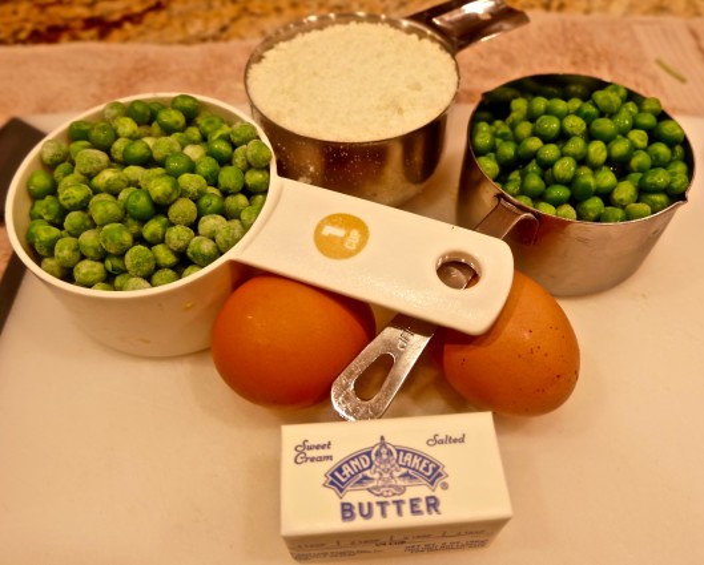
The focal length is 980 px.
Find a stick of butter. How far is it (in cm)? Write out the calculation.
Position in the image: (390, 487)
Edges: (281, 495), (505, 479)
Apparent size = √((505 - 281)² + (495 - 479)²) = 225 px
Real size ≈ 6.2 cm
Distance from the camera = focal length × real size / apparent size = 980 × 6.2 / 225 = 27.0 cm
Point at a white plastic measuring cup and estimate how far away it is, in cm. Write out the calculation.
Position in the image: (294, 253)
Edges: (23, 261), (510, 261)
Apparent size = 510 - 23 = 487 px
Real size ≈ 15.0 cm
Distance from the camera = focal length × real size / apparent size = 980 × 15.0 / 487 = 30.2 cm
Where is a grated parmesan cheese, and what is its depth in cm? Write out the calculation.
Position in the image: (353, 81)
Edges: (249, 87), (457, 79)
Apparent size = √((457 - 249)² + (87 - 79)²) = 208 px
Real size ≈ 7.6 cm
Distance from the camera = focal length × real size / apparent size = 980 × 7.6 / 208 = 35.8 cm
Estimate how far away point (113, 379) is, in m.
0.327
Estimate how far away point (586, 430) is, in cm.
31.5
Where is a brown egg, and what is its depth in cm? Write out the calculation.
Position in the image: (515, 355)
Edges: (458, 391), (570, 323)
Apparent size = √((570 - 458)² + (391 - 323)²) = 131 px
Real size ≈ 3.9 cm
Distance from the camera = focal length × real size / apparent size = 980 × 3.9 / 131 = 29.2 cm
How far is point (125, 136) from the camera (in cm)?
32.3
